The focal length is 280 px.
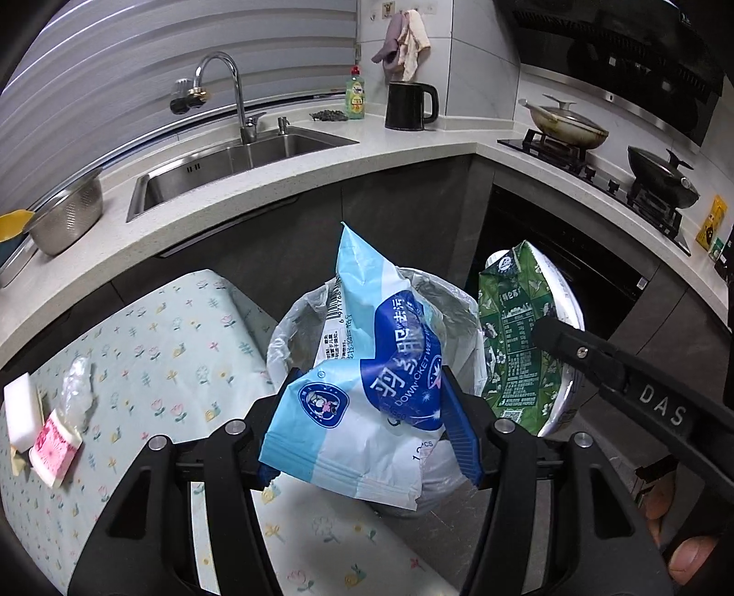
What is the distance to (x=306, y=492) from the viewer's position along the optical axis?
18.1 cm

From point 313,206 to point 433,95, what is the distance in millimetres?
558

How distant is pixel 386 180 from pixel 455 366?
476 mm

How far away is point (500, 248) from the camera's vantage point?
0.898 meters

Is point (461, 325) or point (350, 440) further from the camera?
point (461, 325)

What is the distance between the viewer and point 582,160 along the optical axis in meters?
0.765

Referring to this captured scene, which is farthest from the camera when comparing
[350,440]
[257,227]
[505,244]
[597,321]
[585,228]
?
[505,244]

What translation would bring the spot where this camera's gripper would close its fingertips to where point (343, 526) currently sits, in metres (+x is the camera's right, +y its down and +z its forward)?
(-0.018, 0.139, 0.032)

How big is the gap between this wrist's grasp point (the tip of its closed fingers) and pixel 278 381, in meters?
0.137

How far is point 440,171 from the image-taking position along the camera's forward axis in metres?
0.747

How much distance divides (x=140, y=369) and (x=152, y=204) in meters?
0.568

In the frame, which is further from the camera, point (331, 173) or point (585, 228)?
point (585, 228)

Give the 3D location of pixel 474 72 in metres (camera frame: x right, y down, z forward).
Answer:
(0.386, -0.820, 0.726)

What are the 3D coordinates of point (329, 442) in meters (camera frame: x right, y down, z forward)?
(-0.013, 0.048, 0.084)

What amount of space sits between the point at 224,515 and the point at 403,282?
0.106 meters

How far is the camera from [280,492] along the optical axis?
17.9cm

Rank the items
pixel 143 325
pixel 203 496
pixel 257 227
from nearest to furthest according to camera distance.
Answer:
pixel 203 496 → pixel 143 325 → pixel 257 227

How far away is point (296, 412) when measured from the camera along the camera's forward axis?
8.3 centimetres

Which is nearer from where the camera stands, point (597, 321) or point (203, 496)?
point (203, 496)

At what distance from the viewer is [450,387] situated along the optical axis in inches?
3.88

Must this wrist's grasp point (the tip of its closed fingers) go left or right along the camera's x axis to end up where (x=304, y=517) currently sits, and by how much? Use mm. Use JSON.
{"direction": "left", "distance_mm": 49}

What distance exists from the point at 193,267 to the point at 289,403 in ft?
1.559

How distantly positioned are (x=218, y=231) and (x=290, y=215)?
0.502ft

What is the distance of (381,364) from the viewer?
0.098 m

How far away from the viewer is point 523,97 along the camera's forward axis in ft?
3.062

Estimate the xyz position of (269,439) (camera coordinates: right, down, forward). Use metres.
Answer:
(-0.029, 0.042, 0.072)

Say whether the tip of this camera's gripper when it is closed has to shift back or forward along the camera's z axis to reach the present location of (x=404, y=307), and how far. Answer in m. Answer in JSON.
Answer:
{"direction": "back", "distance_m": 0.019}
